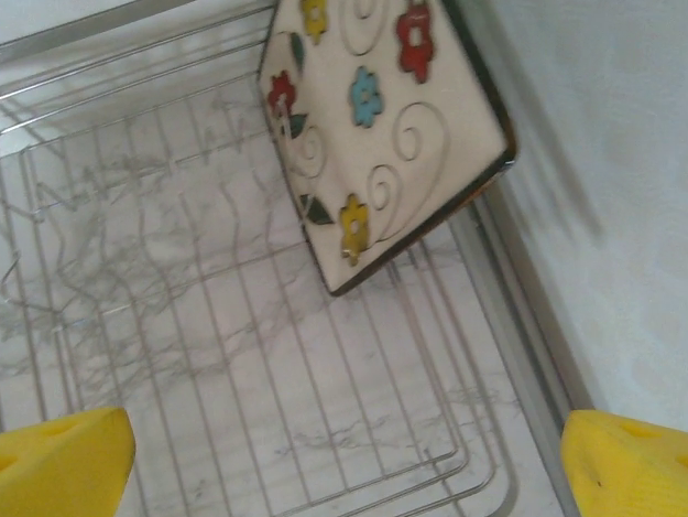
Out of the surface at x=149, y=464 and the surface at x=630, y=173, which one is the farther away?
surface at x=149, y=464

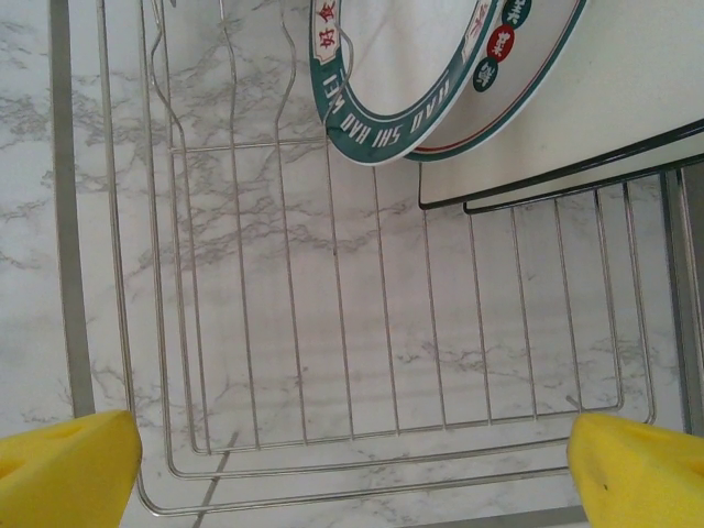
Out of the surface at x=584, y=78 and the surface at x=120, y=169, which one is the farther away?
surface at x=120, y=169

